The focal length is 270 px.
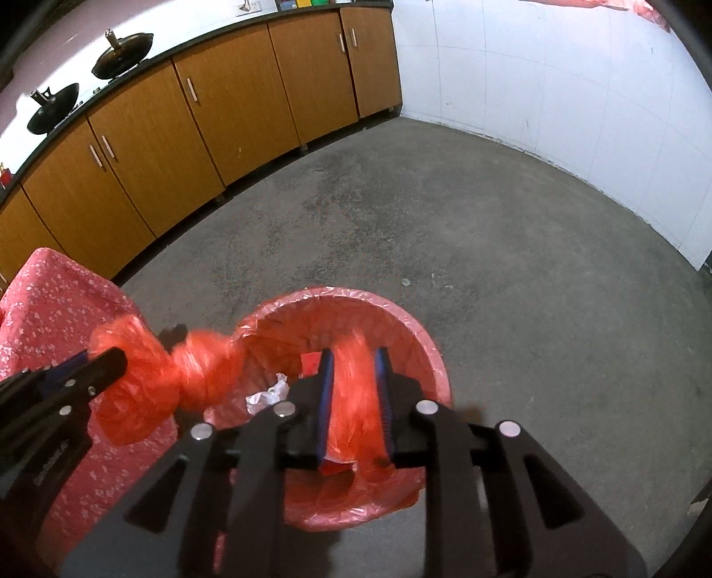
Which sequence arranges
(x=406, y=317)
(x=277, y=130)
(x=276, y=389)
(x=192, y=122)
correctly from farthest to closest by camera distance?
(x=277, y=130), (x=192, y=122), (x=276, y=389), (x=406, y=317)

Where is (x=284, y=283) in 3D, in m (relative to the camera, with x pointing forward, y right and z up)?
(0.739, -0.194, 0.019)

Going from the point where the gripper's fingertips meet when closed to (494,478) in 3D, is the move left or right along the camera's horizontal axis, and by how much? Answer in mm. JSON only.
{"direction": "right", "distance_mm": 37}

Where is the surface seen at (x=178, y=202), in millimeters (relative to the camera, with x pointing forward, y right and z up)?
(931, -741, 368)

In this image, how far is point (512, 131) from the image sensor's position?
1.004 metres

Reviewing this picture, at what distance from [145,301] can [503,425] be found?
110.7 centimetres

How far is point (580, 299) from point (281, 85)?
1351 mm

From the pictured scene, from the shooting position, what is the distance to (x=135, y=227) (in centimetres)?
83.7

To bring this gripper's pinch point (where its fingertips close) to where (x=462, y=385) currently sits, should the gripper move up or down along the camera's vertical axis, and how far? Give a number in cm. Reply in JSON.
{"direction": "down", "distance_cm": 15.5}

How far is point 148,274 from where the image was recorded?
892mm

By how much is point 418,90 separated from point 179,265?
151.4cm

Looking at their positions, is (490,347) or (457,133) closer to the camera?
(490,347)

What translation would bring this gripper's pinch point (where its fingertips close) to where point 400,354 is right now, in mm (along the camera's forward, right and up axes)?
(211, 57, -45)

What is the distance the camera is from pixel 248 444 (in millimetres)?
61

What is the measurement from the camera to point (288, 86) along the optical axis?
0.929 m

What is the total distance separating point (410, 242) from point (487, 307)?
0.943 ft

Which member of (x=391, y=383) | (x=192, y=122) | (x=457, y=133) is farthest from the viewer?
(x=457, y=133)

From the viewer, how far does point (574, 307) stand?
1.755ft

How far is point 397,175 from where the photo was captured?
988 mm

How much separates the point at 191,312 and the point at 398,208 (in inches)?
29.19

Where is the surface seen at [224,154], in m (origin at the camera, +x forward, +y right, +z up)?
(0.953, -0.545, 0.572)

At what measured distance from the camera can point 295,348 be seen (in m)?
0.382

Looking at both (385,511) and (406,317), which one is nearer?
(385,511)

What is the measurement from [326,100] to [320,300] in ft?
3.937

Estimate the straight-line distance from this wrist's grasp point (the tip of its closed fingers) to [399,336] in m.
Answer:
0.200

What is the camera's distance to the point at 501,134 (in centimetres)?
106.5

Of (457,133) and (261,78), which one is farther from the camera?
(457,133)
